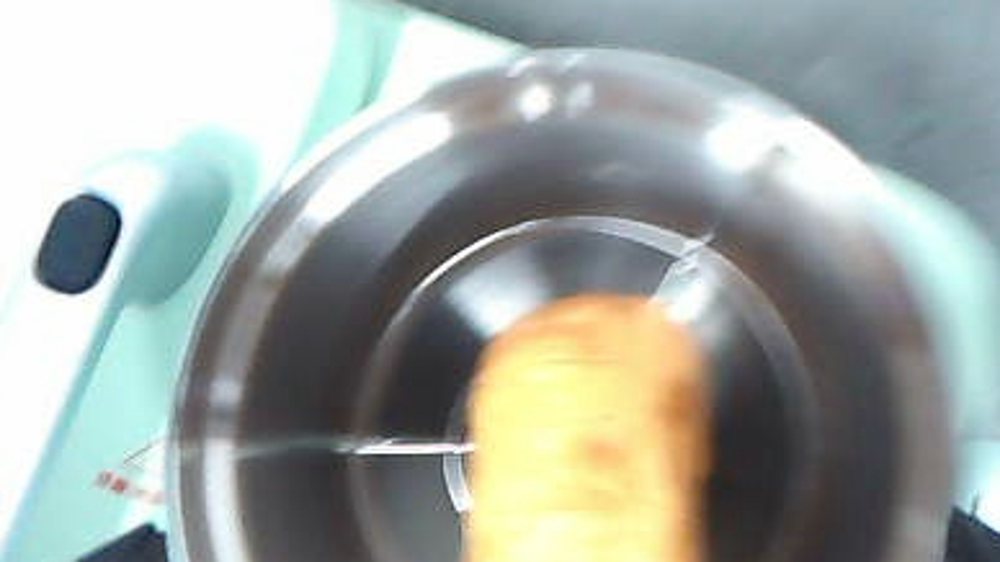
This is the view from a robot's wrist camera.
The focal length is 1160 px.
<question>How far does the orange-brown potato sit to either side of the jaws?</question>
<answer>It's 0.5 centimeters right.</answer>
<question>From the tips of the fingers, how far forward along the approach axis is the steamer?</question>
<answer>8.9 centimeters along the approach axis.</answer>
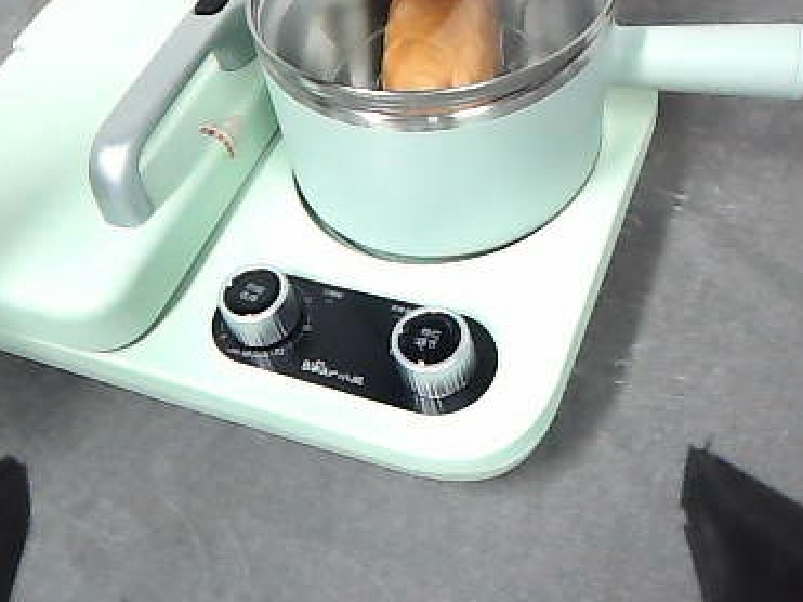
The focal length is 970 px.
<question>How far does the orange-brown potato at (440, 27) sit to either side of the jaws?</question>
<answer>It's 3.6 centimeters right.</answer>
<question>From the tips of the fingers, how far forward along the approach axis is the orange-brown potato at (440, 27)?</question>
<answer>31.6 centimeters along the approach axis.</answer>
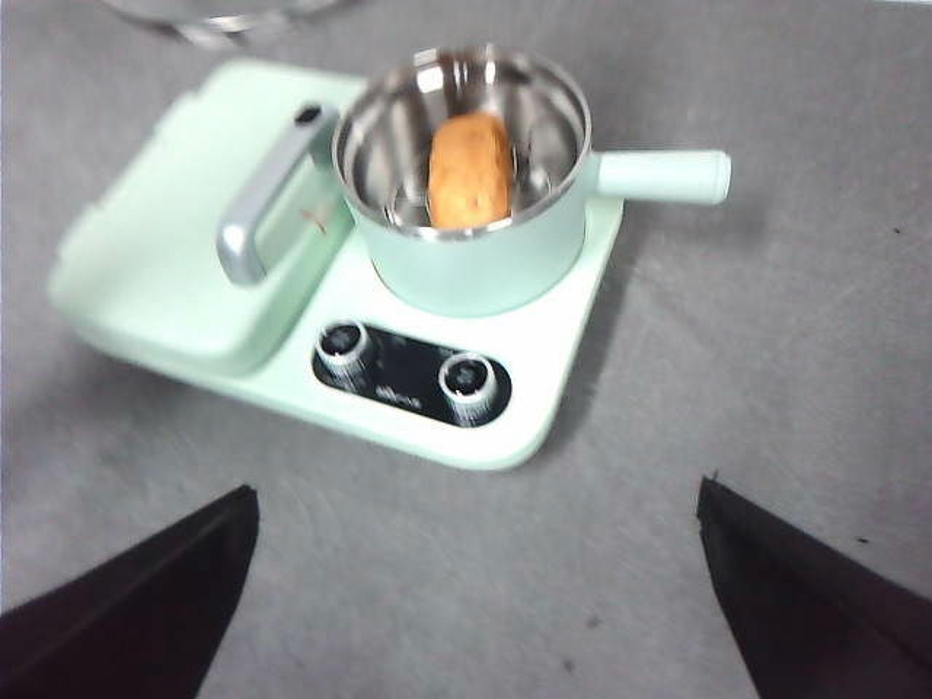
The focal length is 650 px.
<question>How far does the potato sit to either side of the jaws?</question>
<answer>It's 0.5 centimeters left.</answer>
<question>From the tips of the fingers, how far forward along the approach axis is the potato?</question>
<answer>29.0 centimeters along the approach axis.</answer>
